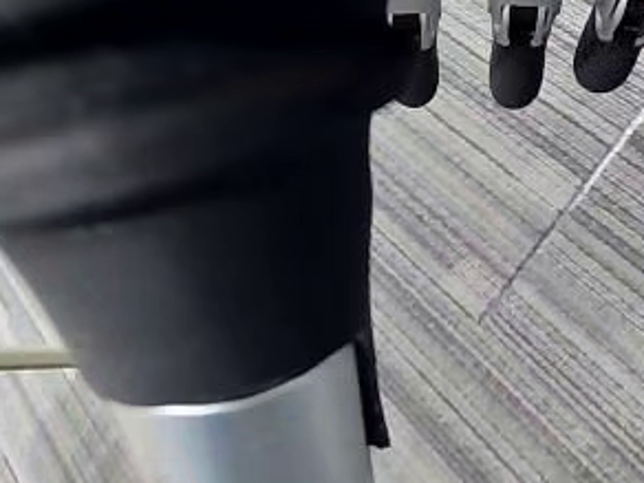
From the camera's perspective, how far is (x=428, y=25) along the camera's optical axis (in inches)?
5.80

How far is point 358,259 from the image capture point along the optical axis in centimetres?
6.4

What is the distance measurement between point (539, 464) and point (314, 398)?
0.503 m

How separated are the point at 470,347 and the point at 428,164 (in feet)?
0.566

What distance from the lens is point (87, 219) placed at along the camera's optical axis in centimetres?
5.4

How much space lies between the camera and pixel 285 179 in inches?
2.17

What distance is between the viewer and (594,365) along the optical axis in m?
0.492

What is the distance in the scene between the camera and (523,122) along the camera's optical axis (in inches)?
21.93

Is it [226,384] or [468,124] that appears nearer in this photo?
[226,384]

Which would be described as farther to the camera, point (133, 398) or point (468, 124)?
point (468, 124)

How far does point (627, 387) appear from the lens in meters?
0.473

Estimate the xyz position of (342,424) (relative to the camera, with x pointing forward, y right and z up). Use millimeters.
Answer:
(69, 2, -19)

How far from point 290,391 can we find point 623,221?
49.1 centimetres

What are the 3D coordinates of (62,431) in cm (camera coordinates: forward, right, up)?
(92.2, -33.6, -25.0)

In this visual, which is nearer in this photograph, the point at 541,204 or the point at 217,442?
the point at 217,442

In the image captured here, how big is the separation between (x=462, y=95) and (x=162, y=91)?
0.578 meters

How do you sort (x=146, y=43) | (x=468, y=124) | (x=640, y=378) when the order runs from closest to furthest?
(x=146, y=43) < (x=640, y=378) < (x=468, y=124)

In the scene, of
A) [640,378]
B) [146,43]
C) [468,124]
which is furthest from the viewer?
[468,124]

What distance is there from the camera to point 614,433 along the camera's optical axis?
18.69 inches

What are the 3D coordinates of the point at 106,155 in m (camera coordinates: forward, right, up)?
(0.051, -0.015, 0.006)

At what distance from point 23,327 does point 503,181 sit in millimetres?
741

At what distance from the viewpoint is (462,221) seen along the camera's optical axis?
58.2 centimetres
